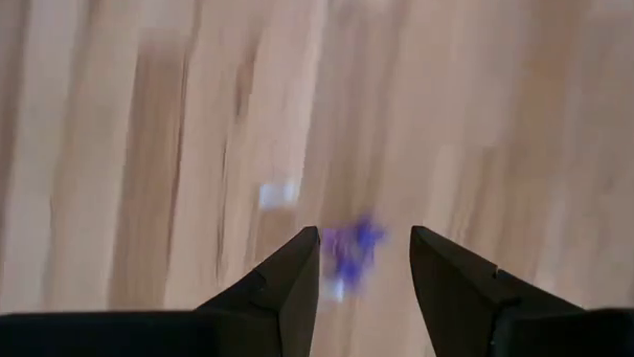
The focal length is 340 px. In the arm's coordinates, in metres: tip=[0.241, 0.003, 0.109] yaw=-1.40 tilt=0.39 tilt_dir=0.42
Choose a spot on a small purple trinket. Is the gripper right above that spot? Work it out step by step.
Small purple trinket: pixel (352, 250)
Going straight down, the gripper lands at: (371, 211)
Gap right in the picture ≈ -0.013 m
Gap up in the picture ≈ -0.027 m
Picture right, in the arm's axes = (cos(yaw), sin(yaw)) = (cos(-1.40), sin(-1.40)) = (0.170, -0.985)
Picture up, in the arm's axes = (-sin(yaw), cos(yaw)) = (0.985, 0.170)
Move = gap right × picture right + gap up × picture up = -0.013 × (0.170, -0.985) + (-0.027) × (0.985, 0.170) = (-0.029, 0.008) m
Goal = tip + move = (0.241, 0.003) + (-0.029, 0.008) = (0.212, 0.011) m
Distance to move = √((-0.029)² + 0.008²) = 0.030 m
Lined up (within 0.02 m)? 0.030 ≥ 0.02, so no
